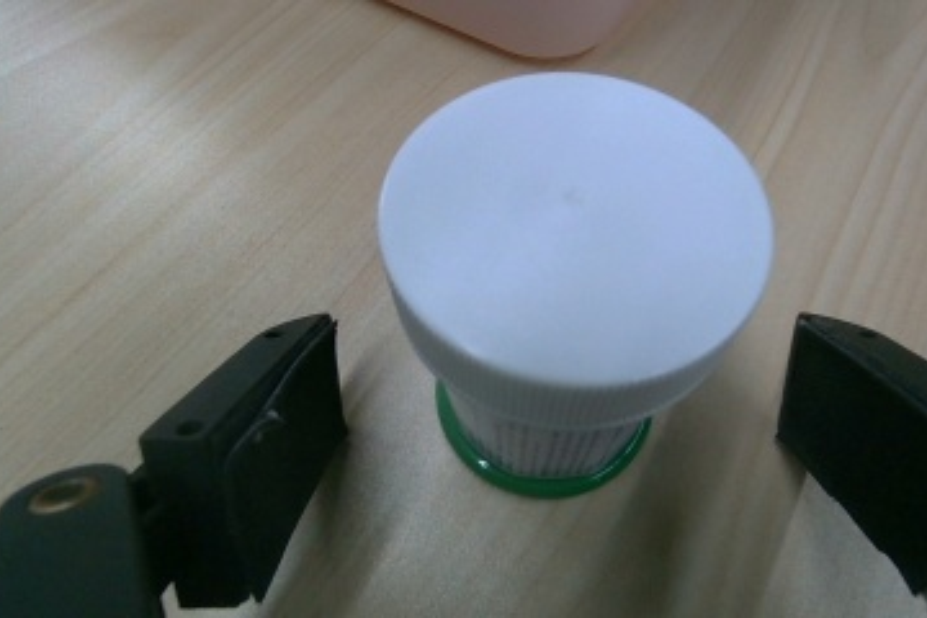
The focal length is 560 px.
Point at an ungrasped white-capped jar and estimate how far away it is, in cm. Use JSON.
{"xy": [575, 243], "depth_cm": 5.7}
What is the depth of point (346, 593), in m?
0.089
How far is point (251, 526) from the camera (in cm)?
6.4
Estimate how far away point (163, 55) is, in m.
0.150
